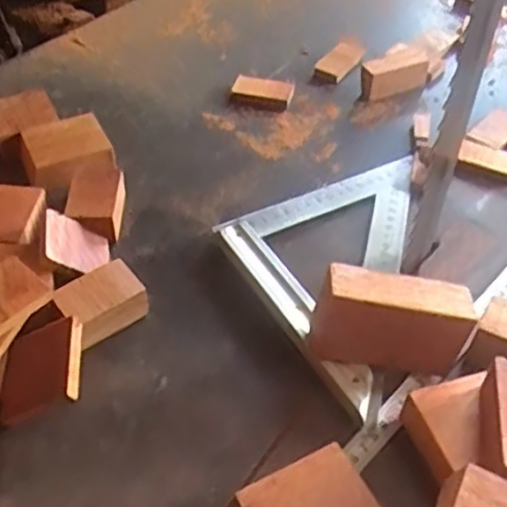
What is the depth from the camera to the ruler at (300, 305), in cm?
50.5
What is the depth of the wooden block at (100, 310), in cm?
47.2
